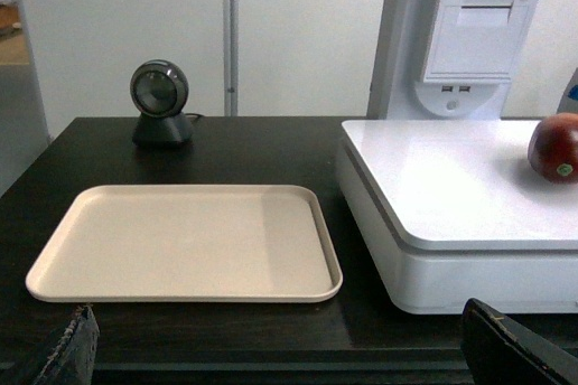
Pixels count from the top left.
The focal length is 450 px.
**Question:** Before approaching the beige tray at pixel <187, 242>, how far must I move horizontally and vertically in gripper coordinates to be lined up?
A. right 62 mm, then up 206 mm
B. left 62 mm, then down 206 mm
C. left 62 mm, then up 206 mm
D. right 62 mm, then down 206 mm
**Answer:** B

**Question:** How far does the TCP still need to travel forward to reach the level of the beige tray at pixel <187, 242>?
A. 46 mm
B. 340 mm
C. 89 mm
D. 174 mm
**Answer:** B

